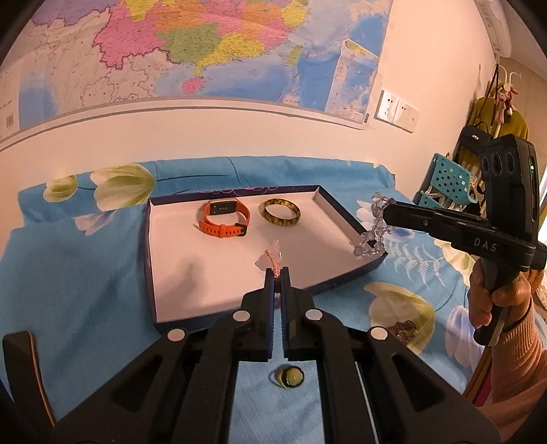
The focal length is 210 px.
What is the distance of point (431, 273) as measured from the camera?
0.292 metres

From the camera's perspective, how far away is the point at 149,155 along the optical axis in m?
0.305

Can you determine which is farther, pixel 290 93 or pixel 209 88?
pixel 290 93

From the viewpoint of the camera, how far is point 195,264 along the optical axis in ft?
0.741

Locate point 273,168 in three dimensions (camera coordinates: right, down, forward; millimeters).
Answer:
(-3, -105, 416)

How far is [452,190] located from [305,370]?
103.0cm

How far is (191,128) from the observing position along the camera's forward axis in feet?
1.035

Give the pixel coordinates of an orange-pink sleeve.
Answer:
(513,368)

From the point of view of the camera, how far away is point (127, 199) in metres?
0.301

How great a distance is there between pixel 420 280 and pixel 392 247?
0.268 ft

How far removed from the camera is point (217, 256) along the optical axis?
244 millimetres

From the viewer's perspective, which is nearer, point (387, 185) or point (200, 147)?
point (200, 147)

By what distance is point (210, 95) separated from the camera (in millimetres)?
294

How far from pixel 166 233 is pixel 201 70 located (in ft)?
0.842

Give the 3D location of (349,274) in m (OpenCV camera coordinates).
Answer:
(0.089, 0.064, 0.234)

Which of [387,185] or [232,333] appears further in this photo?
[387,185]

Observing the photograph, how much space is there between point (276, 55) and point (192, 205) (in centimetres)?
29.5

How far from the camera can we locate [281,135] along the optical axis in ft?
1.321
